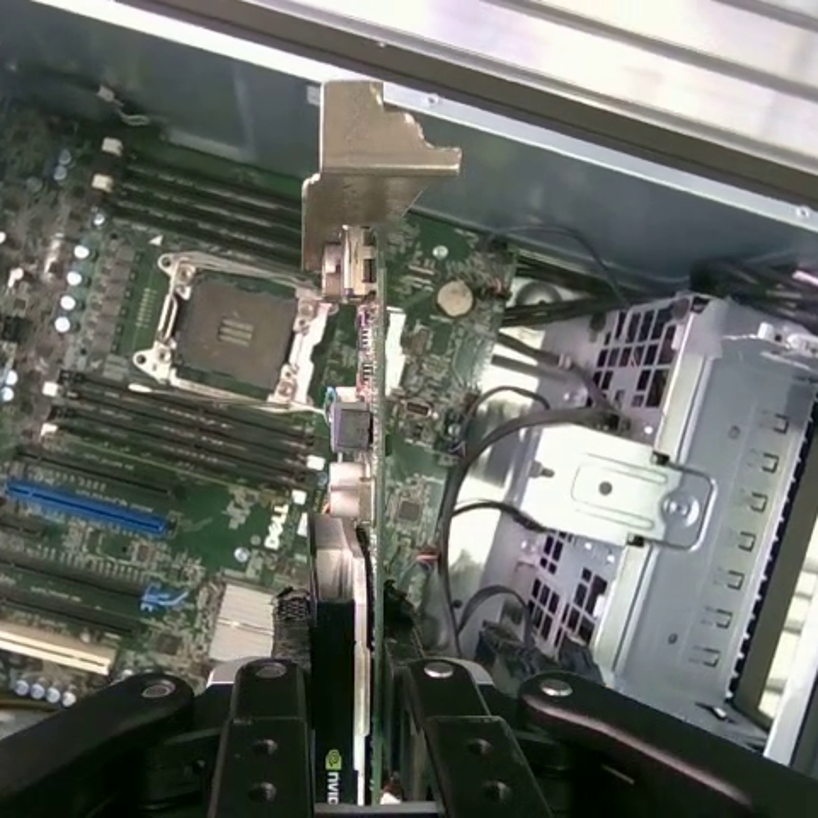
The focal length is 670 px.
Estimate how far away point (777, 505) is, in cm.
30.9
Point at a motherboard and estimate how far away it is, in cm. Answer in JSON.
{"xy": [135, 353], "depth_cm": 37.5}
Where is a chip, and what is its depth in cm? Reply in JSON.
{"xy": [234, 333], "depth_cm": 37.5}
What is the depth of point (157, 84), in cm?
29.2
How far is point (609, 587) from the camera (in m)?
0.314
